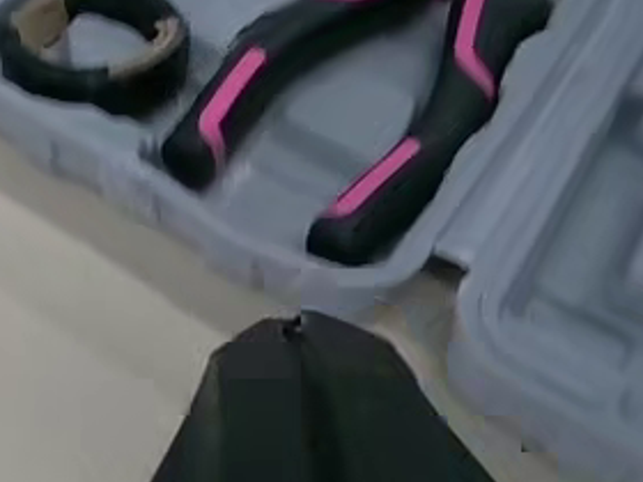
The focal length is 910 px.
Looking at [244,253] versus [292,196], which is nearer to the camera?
[244,253]

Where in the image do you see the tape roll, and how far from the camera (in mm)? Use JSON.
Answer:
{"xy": [95, 76], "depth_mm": 190}

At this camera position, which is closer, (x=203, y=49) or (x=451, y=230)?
(x=451, y=230)

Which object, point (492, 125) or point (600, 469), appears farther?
point (492, 125)

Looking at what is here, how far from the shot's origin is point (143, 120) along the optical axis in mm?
198

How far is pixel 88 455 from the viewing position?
159 mm

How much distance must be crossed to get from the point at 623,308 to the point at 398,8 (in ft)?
0.30

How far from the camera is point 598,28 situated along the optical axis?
22.9 centimetres

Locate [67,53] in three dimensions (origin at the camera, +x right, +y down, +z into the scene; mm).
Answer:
(-59, -43, 205)

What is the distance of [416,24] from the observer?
235 millimetres

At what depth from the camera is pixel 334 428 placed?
0.07 metres

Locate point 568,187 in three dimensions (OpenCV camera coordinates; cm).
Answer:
(5.1, -1.1, 19.5)

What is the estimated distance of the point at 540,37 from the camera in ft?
0.75

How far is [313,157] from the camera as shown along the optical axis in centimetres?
20.3

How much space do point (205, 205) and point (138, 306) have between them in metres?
0.03

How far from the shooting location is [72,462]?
15.8cm

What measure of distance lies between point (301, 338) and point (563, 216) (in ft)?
0.41

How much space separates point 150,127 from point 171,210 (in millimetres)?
29
